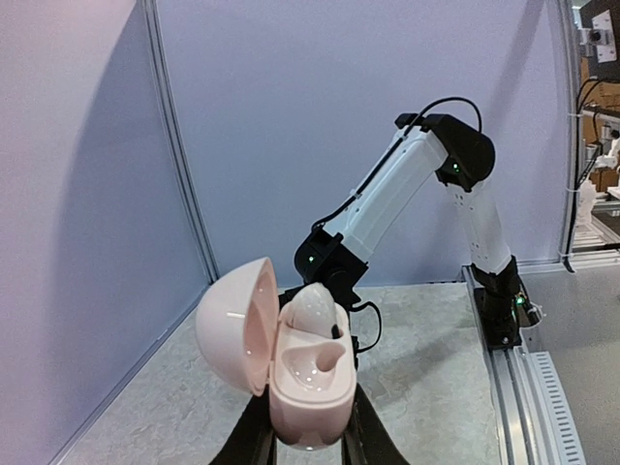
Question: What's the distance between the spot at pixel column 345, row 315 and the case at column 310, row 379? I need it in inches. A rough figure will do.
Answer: 1 in

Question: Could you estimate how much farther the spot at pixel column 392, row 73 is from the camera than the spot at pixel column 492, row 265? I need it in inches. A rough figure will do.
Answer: The spot at pixel column 392, row 73 is 7 in farther back.

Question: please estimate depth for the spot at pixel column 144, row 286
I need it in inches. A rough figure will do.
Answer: That's 29 in.

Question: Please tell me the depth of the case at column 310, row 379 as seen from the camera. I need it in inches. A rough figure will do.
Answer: It's roughly 3 in from the lens.

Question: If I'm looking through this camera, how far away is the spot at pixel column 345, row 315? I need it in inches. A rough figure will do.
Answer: Looks like 4 in.

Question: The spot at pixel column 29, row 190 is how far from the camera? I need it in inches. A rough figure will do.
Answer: That's 18 in.

